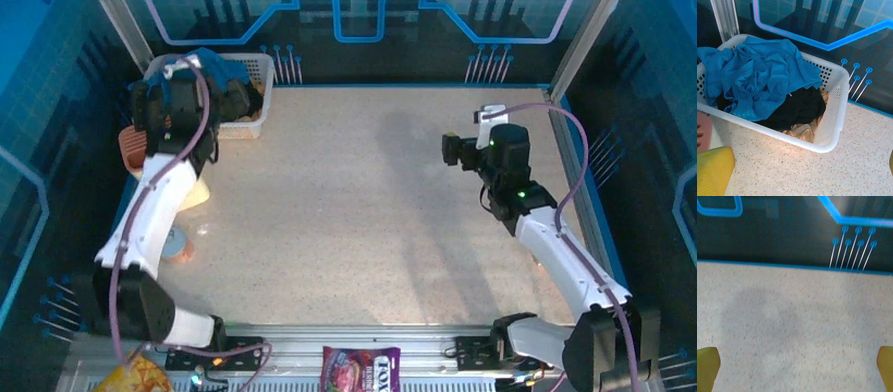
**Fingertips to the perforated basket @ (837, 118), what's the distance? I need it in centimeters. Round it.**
26 centimetres.

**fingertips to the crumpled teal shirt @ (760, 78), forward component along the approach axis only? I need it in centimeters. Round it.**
30 centimetres.

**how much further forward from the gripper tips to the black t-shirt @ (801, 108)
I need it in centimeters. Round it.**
27 centimetres.

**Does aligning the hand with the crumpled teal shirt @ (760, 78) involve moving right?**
Nope.

